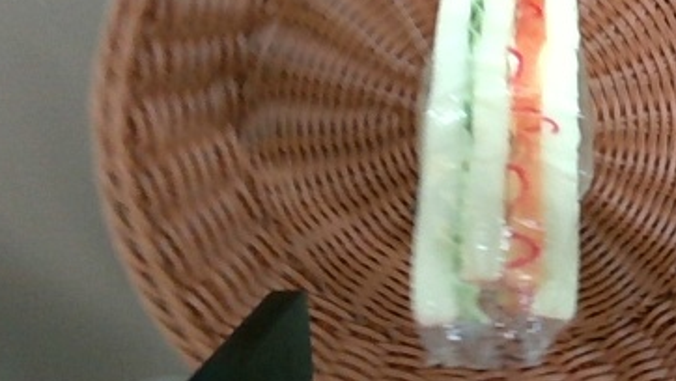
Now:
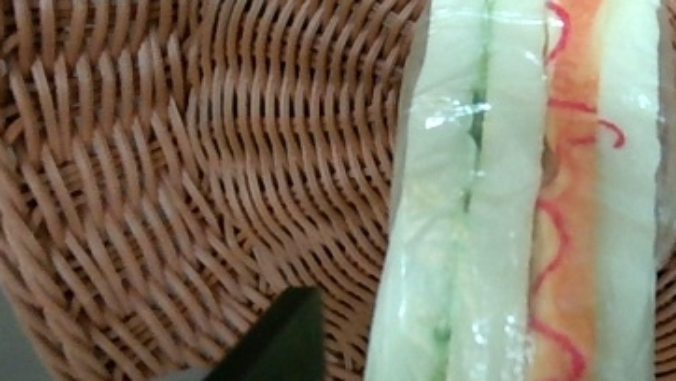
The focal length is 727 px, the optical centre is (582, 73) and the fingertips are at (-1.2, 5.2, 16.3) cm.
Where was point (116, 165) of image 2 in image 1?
[197, 174]
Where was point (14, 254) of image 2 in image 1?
[133, 235]
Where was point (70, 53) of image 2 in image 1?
[170, 92]
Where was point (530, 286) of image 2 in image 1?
[506, 209]
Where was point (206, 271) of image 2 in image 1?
[256, 252]
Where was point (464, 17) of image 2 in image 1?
[455, 57]
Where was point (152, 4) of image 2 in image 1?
[221, 57]
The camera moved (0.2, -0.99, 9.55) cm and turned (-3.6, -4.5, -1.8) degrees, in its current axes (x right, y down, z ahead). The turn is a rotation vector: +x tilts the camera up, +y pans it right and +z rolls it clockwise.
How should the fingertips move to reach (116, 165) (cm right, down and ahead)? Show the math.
In image 1: (197, 174)
Lens distortion: small
Corrected for the turn = (197, 174) rotated by (3.6, 4.5, 1.8) degrees = (267, 114)
Disparity in x = 267 - 116 = 151 px
Pixels from centre = 267 - 582 = -315 px
Depth = (focal length × move right - pixels from centre × move ahead) / disparity = (727 × 0.2 - (-315) × 9.55) / 151 = (145.4 - (-3008.25)) / 151 = 3153.65 / 151 = 20.9 cm
Right of the camera = (x - centre x) × depth / focal length = (116 - 582) × 20.9 / 727 = -13.4 cm
Down from the camera = (y - centre y) × depth / focal length = (165 - 73) × 20.9 / 727 = 2.6 cm
From the fingertips = (right, down, depth) - fingertips = (-13.4, 2.6, 20.9) - (-1.2, 5.2, 16.3) = (-12.2, -2.6, 4.6) cm
Between the fingers? no
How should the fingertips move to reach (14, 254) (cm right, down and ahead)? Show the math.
In image 1: (133, 235)
Lens distortion: small
Corrected for the turn = (133, 235) rotated by (3.6, 4.5, 1.8) degrees = (209, 169)
Disparity in x = 209 - 14 = 195 px
Pixels from centre = 209 - 582 = -373 px
Depth = (focal length × move right - pixels from centre × move ahead) / disparity = (727 × 0.2 - (-373) × 9.55) / 195 = (145.4 - (-3562.15)) / 195 = 3707.55 / 195 = 19.0 cm
Right of the camera ≈ -15.0 cm
Down from the camera ≈ 4.8 cm
From the fingertips = (right, down, depth) - fingertips = (-15.0, 4.8, 19.0) - (-1.2, 5.2, 16.3) = (-13.8, -0.4, 2.7) cm
Between the fingers? no
